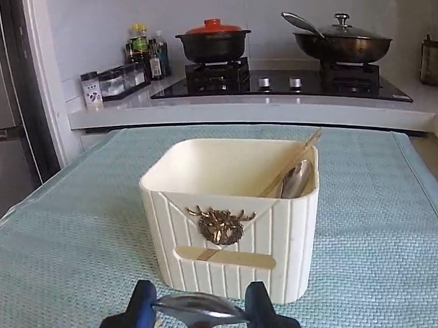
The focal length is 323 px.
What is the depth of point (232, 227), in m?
0.27
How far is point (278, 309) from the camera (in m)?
0.30
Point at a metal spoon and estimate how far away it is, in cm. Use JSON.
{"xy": [199, 309], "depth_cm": 11.6}
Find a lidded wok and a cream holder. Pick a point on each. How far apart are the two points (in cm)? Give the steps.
Lidded wok: at (342, 44), depth ~ 74.7 cm
Cream holder: at (234, 217), depth ~ 26.1 cm
Difference in the image plane ~ 58.4 cm
Depth difference = 74.7 - 26.1 = 48.6 cm
Distance = sqrt(difference in the image plane**2 + depth difference**2) = sqrt(58.4**2 + 48.6**2) = 76.0 cm
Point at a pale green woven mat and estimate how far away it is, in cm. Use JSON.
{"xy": [388, 261], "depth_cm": 33.0}
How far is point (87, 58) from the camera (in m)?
0.96
